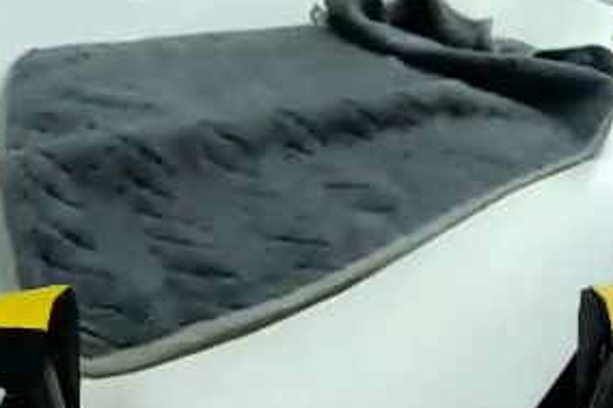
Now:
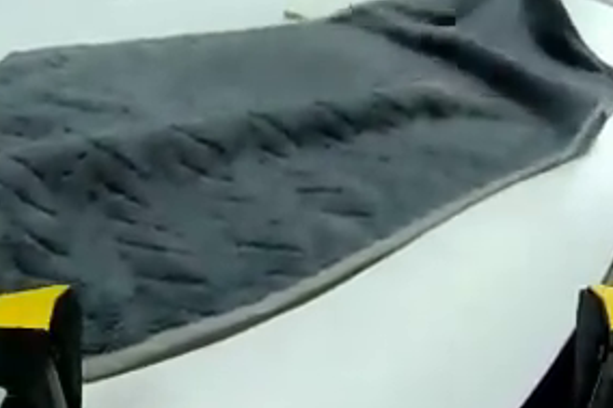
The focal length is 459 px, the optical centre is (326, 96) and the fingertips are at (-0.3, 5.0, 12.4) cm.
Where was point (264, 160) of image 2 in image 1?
[289, 157]
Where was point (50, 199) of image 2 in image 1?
[77, 193]
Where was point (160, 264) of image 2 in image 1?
[189, 257]
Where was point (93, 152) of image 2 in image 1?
[121, 147]
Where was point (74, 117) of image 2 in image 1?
[97, 113]
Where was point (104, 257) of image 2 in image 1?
[133, 251]
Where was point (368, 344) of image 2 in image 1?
[394, 337]
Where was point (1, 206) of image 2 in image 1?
[29, 199]
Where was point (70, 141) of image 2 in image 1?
[96, 136]
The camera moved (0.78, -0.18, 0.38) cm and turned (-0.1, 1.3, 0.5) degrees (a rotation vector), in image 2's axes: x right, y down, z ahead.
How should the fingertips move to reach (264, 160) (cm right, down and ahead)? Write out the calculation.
Same point in image 1: (289, 157)
Lens distortion: small
Corrected for the turn = (289, 157) rotated by (0.1, -1.3, -0.5) degrees = (279, 157)
Parallax in x = 279 − 264 = 15 px
Pixels from centre = 279 − 326 = -47 px
Depth = (focal length × move right − pixels from centre × move ahead) ÷ parallax = (459 × 0.78 − (-47) × 0.38) ÷ 15 = (358.02 − (-17.86)) ÷ 15 = 375.88 ÷ 15 = 25.1 cm
Right of the camera = (x − centre x) × depth ÷ focal length = (264 − 326) × 25.1 ÷ 459 = -3.4 cm
Down from the camera = (y − centre y) × depth ÷ focal length = (160 − 96) × 25.1 ÷ 459 = 3.5 cm
From the fingertips = (right, down, depth) − fingertips = (-3.4, 3.5, 25.1) − (-0.3, 5.0, 12.4) = (-3.1, -1.5, 12.7) cm
Would closing now pinch that exact spot? no
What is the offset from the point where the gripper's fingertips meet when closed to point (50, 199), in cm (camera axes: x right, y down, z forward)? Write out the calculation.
Same point in image 1: (77, 193)
Lens distortion: too large to triangulate
Estimated depth ≈ 17.7 cm
Right of the camera ≈ -12.5 cm
Down from the camera ≈ 4.7 cm
From the fingertips = (right, down, depth) − fingertips = (-12.5, 4.7, 17.7) − (-0.3, 5.0, 12.4) = (-12.2, -0.3, 5.3) cm
Would closing now pinch that exact spot? no
